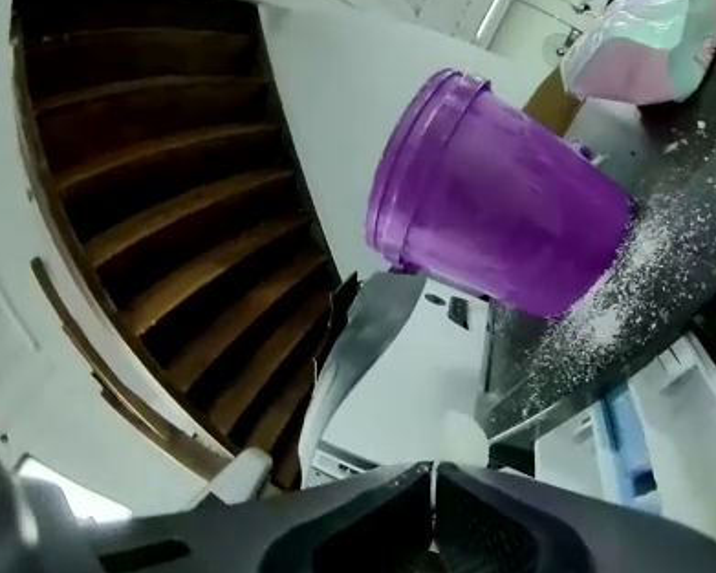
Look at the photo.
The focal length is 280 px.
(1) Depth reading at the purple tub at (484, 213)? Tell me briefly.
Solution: About 16.2 centimeters.
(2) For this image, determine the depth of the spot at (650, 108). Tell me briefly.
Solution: 14.6 centimeters.
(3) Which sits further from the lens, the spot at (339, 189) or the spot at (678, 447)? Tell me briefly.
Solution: It's the spot at (339, 189).
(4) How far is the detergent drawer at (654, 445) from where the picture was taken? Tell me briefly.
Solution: I'd say 7.7 centimeters.
